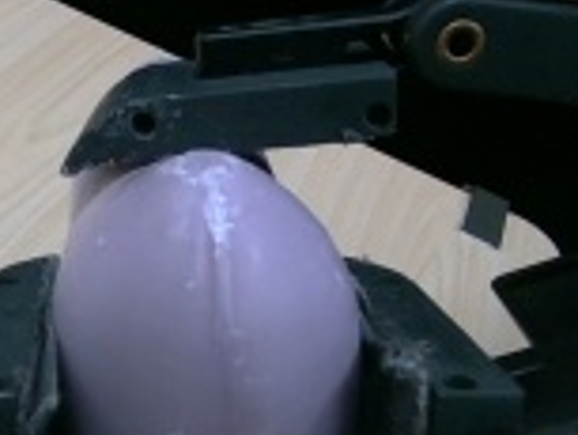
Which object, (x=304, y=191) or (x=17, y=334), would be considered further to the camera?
(x=304, y=191)

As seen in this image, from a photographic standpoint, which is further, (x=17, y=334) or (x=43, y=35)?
(x=43, y=35)

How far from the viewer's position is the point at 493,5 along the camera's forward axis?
3.81 inches

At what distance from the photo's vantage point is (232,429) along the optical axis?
0.07 m

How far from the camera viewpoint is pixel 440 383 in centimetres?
7.6

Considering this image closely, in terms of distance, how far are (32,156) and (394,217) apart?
183 millimetres

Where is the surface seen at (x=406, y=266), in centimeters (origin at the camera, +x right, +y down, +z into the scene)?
(5.2, 2.4, 40.2)

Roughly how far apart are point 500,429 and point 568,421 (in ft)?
0.15

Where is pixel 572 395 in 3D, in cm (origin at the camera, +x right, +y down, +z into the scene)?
(3.9, 2.5, 12.3)

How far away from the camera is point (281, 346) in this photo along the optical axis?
0.08m

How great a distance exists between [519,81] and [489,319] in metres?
0.31

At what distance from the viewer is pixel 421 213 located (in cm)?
44.1

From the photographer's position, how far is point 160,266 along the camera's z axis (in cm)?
7.7

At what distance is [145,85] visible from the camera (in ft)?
0.34

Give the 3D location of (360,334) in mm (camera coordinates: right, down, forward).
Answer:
(7, 12, 89)

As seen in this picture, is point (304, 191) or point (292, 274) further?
point (304, 191)

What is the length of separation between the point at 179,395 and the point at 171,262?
12mm

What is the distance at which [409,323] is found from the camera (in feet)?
0.30

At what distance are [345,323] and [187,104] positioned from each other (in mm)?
31

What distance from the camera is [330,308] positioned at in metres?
0.08
